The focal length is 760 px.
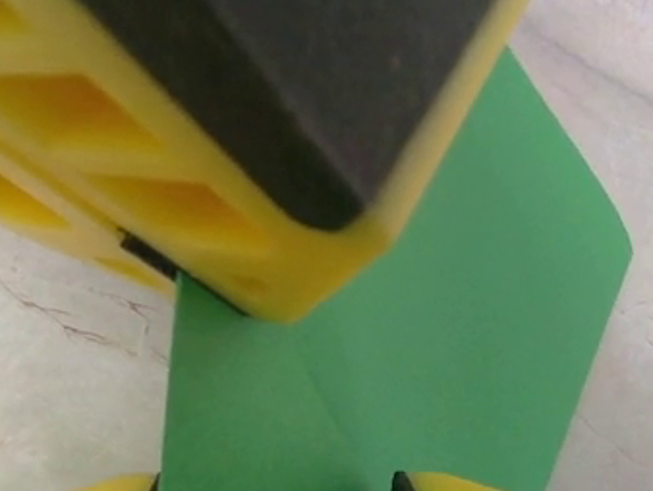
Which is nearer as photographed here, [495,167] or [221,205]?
[221,205]

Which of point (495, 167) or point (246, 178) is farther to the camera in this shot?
point (495, 167)

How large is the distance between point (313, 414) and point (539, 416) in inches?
2.59

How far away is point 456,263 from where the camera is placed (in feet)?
0.42

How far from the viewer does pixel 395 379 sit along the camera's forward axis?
11.0cm

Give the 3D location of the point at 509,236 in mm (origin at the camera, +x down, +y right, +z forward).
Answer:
(-2, 33, 142)

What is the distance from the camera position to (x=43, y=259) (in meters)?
0.14

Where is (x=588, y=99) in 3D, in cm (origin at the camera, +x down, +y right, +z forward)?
(-3.8, 6.8, 20.3)

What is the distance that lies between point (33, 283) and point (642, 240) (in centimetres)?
13.5

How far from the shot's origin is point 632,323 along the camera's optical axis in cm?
16.7

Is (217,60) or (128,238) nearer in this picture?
(217,60)

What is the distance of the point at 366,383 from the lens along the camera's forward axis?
0.343 ft

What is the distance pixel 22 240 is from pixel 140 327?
0.091 feet

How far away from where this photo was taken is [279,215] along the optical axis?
41mm

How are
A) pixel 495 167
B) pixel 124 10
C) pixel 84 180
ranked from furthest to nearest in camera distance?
pixel 495 167
pixel 84 180
pixel 124 10

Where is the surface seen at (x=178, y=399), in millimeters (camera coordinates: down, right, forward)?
(14, -14, 71)

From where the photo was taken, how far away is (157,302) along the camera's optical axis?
13.9 cm

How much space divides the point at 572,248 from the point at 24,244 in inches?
4.28

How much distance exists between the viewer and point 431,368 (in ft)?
0.39

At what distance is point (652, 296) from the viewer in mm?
173

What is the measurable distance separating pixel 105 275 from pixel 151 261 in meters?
0.08

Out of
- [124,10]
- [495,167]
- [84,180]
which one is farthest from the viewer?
[495,167]

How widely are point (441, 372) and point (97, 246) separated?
0.235ft
